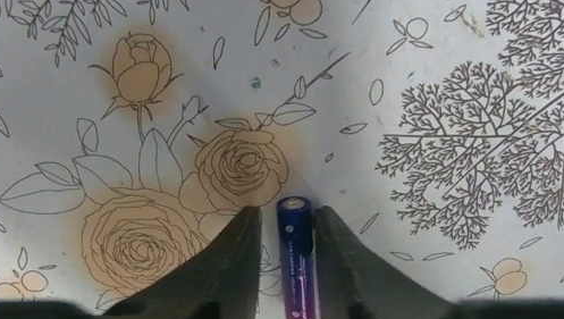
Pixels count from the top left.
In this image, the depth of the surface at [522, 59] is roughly 135 mm.
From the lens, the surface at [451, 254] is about 159 mm away.
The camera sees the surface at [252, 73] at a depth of 134 mm.
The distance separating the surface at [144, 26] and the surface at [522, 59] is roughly 104 mm.
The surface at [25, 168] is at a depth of 142 mm.
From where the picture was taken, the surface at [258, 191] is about 148 mm away.
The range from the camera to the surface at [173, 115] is 138 mm.
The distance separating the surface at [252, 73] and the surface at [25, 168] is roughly 71 mm.
